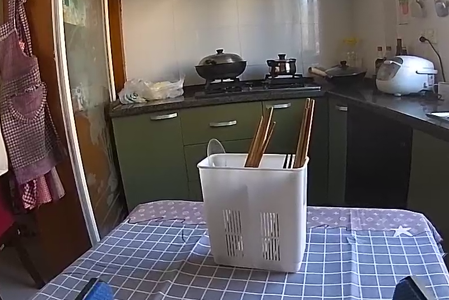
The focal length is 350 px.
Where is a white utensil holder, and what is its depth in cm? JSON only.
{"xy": [256, 209], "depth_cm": 45.1}
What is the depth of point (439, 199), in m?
1.028
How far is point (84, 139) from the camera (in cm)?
146.1
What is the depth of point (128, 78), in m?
2.230
